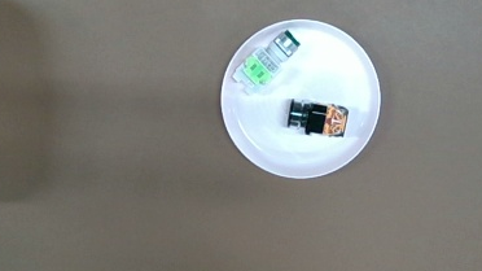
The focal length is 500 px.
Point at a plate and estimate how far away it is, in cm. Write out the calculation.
Location: (329, 70)
Edges: (244, 155), (356, 43)
Size in pixels = sqrt((356 - 244)^2 + (155 - 43)^2) = 158 px
Actual size ≈ 18.4 cm
Depth = focal length * actual size / size in pixels = 500 * 18.4 / 158 = 58.2 cm
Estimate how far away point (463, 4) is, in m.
0.566
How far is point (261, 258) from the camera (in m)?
0.634
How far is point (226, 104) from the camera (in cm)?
59.3
